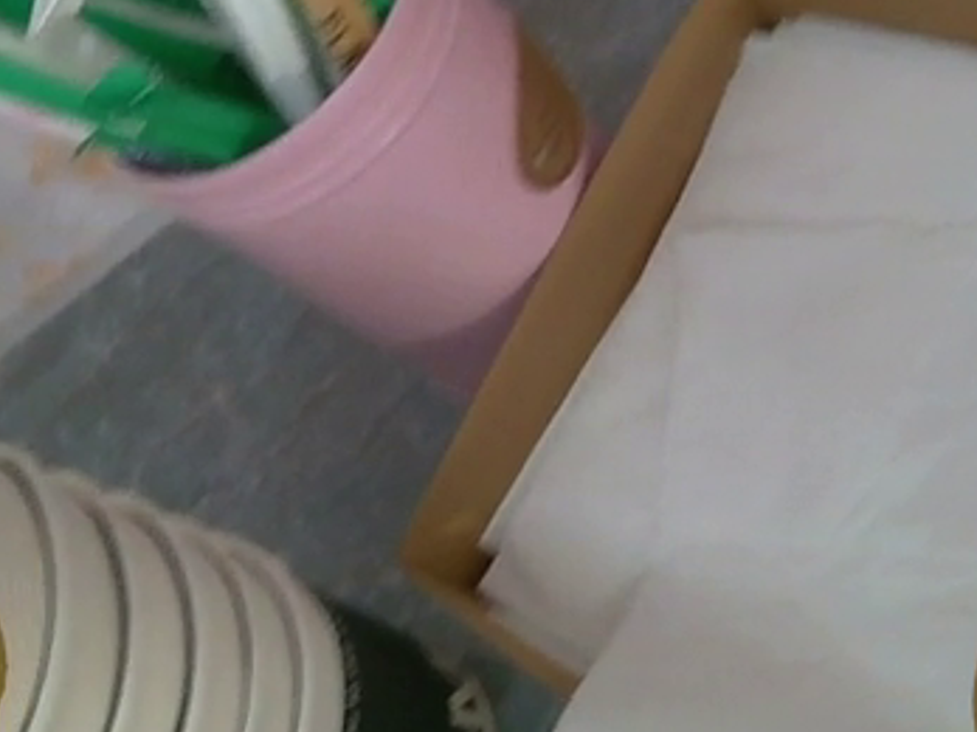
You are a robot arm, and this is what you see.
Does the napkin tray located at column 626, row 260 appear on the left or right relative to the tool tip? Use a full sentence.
In this image, the napkin tray located at column 626, row 260 sits on the gripper's right.

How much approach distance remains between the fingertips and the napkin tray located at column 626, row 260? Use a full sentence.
The forward distance from the fingertips along the approach axis to the napkin tray located at column 626, row 260 is 24.1 cm.

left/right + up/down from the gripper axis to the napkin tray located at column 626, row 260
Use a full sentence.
The alignment correction needed for the napkin tray located at column 626, row 260 in the gripper's own frame is 4.2 cm right and 8.5 cm down.

